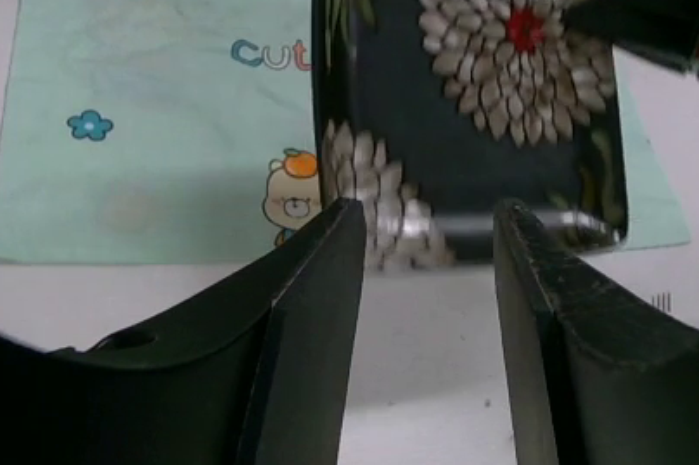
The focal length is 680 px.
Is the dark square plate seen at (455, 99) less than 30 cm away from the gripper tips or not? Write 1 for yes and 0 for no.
1
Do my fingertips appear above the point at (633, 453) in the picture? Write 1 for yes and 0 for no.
1
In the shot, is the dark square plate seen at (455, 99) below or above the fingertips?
above
